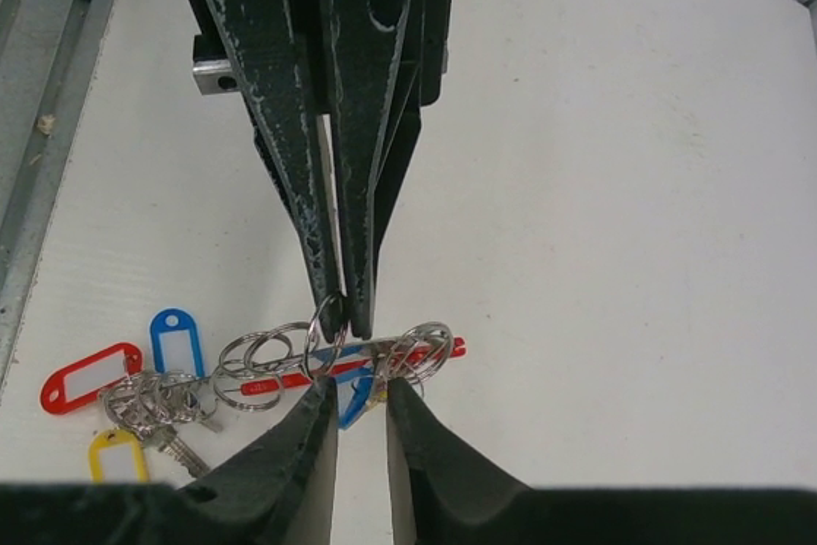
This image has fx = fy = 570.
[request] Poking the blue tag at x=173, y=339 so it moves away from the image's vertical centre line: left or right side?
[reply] right
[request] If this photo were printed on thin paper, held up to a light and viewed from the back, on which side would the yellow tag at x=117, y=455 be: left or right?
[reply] right
